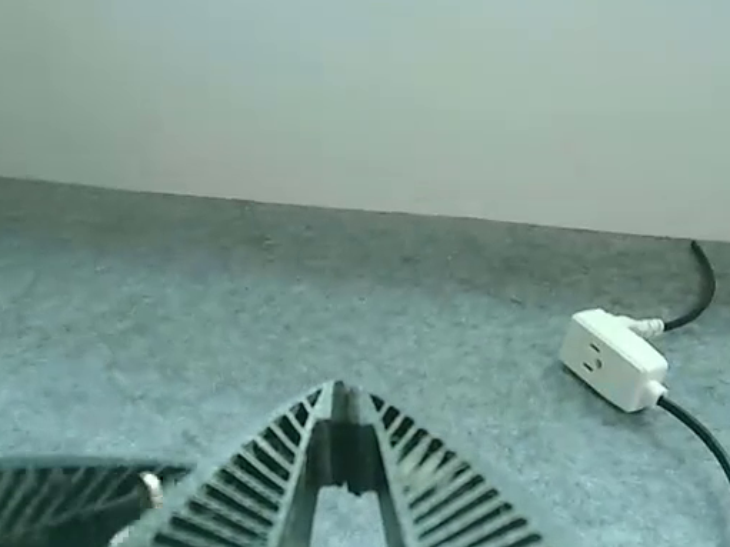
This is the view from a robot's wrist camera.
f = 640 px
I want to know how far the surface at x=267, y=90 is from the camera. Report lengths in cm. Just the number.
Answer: 49.7
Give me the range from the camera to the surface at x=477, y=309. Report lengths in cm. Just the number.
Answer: 35.7
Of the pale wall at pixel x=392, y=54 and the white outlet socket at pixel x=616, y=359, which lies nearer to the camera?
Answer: white outlet socket
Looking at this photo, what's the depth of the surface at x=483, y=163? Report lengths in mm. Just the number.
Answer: 466
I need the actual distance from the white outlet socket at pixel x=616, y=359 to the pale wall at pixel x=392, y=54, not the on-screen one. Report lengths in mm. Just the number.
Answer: 264
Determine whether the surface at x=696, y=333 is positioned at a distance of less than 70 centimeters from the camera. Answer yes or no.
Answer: Yes
